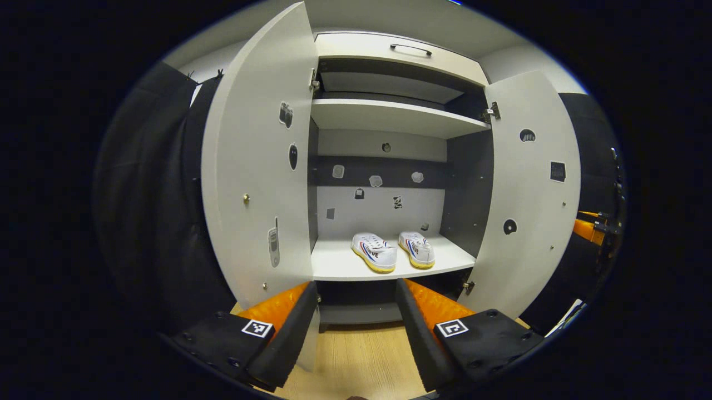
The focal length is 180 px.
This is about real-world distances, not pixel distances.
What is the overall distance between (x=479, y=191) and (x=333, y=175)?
49.1 cm

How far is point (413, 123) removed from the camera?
47.8cm

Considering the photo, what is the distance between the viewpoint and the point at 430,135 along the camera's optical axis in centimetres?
59.4

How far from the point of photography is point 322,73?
0.40 metres

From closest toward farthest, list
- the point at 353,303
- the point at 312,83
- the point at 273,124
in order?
the point at 273,124
the point at 312,83
the point at 353,303

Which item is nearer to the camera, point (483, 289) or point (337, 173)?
point (483, 289)

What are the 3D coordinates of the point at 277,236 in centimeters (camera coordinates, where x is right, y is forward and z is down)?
(-9.4, 19.8, 5.0)

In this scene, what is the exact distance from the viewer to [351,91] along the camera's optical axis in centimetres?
56.7

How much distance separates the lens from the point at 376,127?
0.56m

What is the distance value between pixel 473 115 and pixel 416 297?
61.4cm

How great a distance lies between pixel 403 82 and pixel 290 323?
683mm

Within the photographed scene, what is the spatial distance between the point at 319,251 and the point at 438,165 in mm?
566

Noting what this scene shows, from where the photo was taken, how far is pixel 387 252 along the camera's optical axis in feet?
1.36

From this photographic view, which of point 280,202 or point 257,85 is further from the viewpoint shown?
point 280,202

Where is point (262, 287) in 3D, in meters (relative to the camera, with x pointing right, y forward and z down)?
(-0.093, 0.143, 0.099)

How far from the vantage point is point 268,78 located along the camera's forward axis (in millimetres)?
125

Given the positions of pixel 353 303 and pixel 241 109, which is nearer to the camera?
pixel 241 109

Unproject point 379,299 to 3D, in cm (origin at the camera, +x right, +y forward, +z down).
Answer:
(8.1, 50.8, 37.5)

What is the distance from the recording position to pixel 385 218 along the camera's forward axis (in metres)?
0.66

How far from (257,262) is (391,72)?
595mm

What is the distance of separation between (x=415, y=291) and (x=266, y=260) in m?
0.15

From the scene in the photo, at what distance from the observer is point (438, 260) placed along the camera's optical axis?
450 mm

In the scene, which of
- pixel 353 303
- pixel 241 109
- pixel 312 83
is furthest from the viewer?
pixel 353 303
